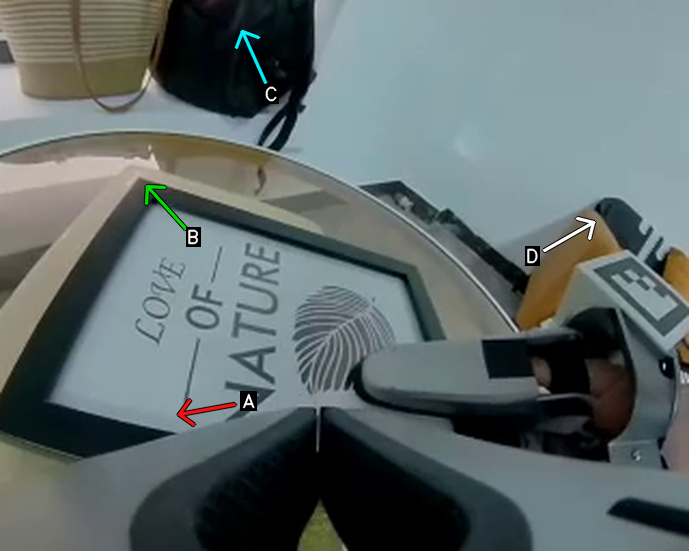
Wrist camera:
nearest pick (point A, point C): Point A.
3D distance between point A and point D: 1.415 m.
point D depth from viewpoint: 1.077 m.
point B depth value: 0.182 m.
